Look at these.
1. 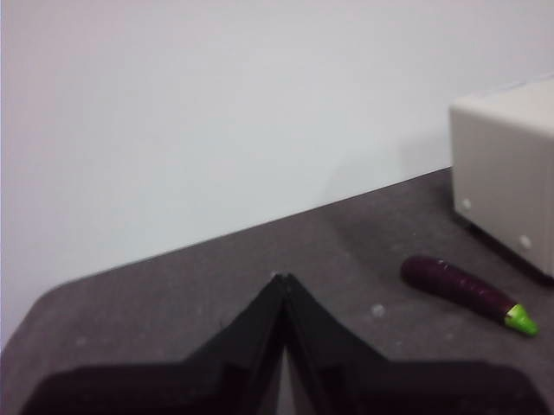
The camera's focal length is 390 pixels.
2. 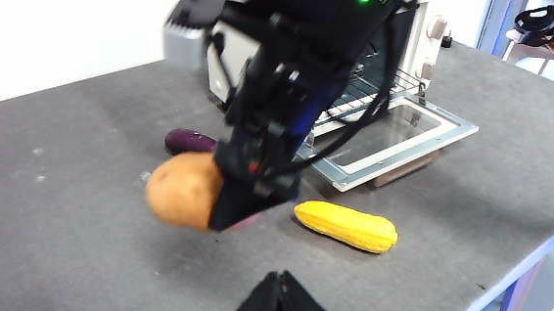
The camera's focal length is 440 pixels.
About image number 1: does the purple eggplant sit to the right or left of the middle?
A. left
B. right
B

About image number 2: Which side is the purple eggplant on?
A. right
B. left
B

